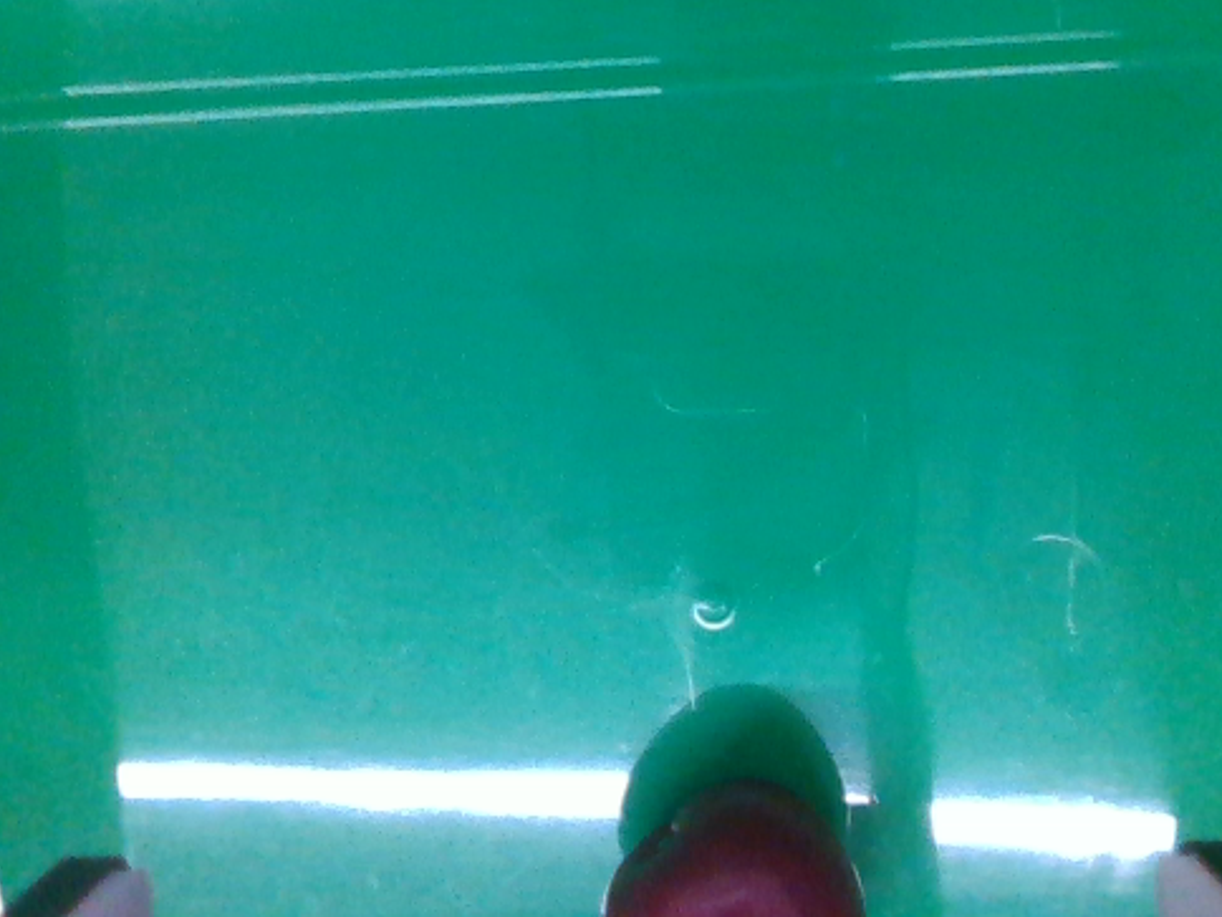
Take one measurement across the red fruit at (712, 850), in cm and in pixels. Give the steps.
Physical size: about 4.3 cm
Edge pixels: (634, 850), (842, 850)
Apparent size = 842 - 634 = 208 px
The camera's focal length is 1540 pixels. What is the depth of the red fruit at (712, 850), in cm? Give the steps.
Distance = focal length * physical size / apparent size = 1540 * 4.3 / 208 = 31.8 cm
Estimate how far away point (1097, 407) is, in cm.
33.2
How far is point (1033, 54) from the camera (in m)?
0.319
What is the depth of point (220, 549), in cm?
34.6
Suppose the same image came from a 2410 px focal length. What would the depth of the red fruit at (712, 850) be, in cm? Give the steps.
Distance = focal length * physical size / apparent size = 2410 * 4.3 / 208 = 49.8 cm
